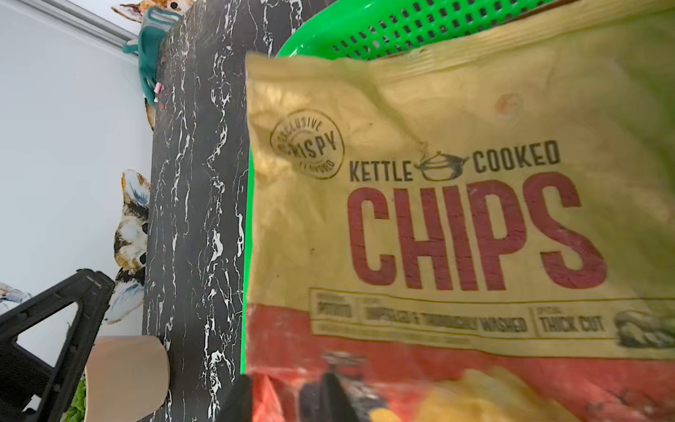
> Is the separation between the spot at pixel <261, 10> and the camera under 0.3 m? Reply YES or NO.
NO.
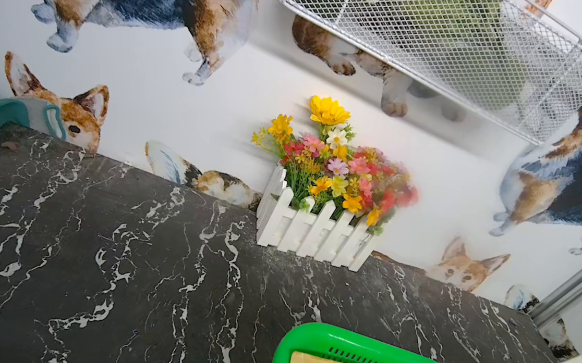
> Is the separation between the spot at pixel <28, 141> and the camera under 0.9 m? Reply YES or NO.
YES.
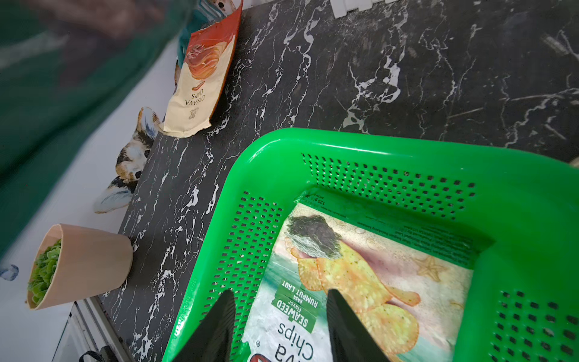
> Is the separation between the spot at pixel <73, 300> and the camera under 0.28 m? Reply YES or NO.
NO.
